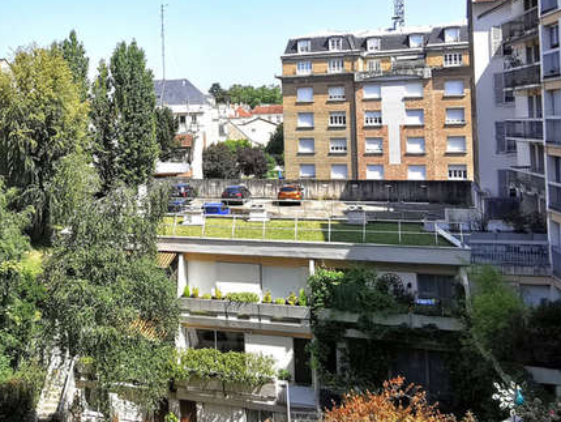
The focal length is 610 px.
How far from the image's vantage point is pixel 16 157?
26.9m

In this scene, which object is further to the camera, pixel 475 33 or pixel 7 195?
pixel 475 33

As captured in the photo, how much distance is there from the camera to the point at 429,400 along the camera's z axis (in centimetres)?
2168

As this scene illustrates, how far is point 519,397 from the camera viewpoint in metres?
11.1

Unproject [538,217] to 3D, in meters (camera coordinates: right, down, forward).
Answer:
(9.00, -0.06, 25.28)

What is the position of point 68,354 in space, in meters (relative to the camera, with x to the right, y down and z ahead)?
(-5.82, 3.88, 16.64)

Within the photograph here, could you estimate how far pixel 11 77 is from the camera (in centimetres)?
2721

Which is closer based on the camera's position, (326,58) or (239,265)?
(239,265)

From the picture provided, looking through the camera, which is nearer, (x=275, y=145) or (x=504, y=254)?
(x=504, y=254)

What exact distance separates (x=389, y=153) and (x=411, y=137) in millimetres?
1886

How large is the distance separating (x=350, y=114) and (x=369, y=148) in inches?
120

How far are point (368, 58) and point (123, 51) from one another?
67.7 feet

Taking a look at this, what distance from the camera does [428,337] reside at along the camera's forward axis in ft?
68.2

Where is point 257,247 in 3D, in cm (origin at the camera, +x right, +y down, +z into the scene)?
(-103, 125, 2387)

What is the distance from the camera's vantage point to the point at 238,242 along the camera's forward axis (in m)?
24.0

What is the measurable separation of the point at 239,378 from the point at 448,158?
1175 inches

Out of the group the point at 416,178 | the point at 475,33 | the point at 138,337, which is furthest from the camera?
the point at 416,178

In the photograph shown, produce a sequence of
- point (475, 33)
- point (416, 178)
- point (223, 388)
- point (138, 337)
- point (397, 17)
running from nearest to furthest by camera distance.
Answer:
point (138, 337) < point (223, 388) < point (475, 33) < point (416, 178) < point (397, 17)

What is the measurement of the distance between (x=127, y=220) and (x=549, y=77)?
45.4 feet

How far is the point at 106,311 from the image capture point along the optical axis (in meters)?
16.0

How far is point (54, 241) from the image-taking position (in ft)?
55.5

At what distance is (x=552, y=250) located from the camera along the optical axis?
2210 cm

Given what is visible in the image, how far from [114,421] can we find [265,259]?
7.99 meters
